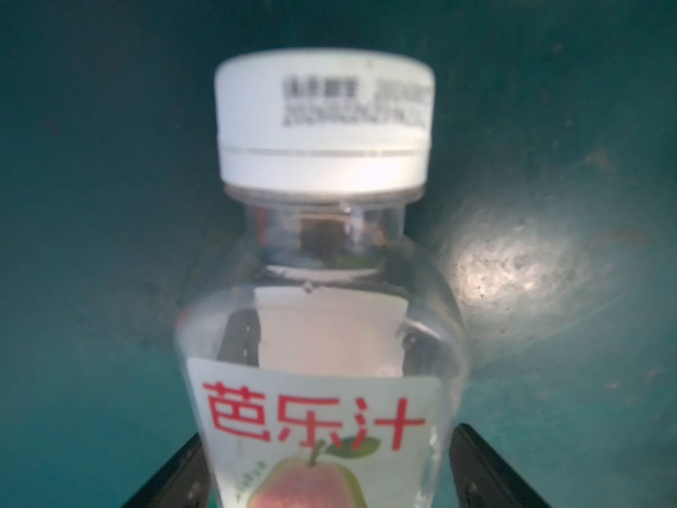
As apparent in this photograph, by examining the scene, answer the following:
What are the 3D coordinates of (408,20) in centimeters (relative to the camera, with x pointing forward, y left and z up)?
(6.9, -1.6, 4.9)

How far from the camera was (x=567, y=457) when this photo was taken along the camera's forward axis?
0.118 m

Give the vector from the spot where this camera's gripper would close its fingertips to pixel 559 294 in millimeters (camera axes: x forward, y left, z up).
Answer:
(0, -73, 46)

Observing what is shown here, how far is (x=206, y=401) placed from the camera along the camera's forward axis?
0.065 m

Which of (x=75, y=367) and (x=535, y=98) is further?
(x=75, y=367)

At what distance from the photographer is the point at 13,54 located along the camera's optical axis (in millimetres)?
78

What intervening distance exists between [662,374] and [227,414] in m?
0.140

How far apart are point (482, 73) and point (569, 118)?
23 millimetres

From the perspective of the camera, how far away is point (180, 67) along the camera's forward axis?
76mm

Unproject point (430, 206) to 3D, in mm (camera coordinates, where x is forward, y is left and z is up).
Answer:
(84, -26, 12)

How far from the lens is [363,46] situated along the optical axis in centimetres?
7.1

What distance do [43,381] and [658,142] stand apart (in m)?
0.247

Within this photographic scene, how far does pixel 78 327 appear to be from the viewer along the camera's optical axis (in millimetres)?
115

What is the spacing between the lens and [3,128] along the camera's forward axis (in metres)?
0.086

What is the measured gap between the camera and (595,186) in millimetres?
78

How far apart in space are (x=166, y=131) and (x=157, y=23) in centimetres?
2.3

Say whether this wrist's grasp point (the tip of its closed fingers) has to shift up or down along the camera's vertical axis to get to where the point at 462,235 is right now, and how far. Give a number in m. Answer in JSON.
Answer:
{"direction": "up", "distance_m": 0.062}

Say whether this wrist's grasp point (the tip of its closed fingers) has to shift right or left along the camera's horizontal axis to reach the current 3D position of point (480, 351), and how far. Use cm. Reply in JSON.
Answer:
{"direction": "right", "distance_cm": 5.5}

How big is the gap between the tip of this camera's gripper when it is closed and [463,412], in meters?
0.060

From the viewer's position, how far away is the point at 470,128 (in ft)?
0.248

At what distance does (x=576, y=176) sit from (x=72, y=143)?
0.471 ft

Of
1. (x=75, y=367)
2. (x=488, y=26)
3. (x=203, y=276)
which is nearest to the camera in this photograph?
(x=488, y=26)

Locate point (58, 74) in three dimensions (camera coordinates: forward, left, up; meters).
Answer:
(0.079, 0.077, 0.046)

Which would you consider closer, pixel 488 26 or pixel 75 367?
pixel 488 26

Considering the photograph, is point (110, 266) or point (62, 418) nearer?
point (110, 266)

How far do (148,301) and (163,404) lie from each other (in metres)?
0.057

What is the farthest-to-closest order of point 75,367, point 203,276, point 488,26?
point 75,367, point 203,276, point 488,26
